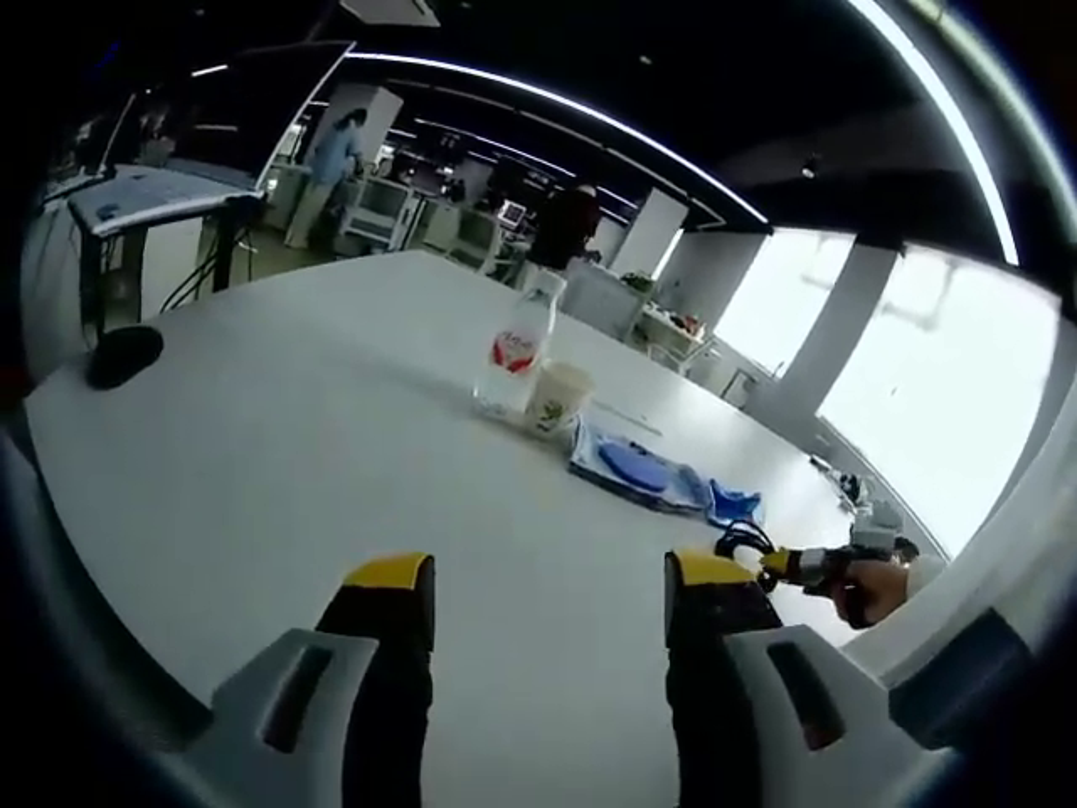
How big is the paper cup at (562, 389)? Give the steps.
Actual size ≈ 8.8 cm
Edges: (547, 433), (571, 366)
Apparent size = sqrt((571 - 547)^2 + (433 - 366)^2) = 71 px
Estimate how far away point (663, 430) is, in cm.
65.4
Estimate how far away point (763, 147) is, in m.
2.513
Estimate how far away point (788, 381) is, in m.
2.757
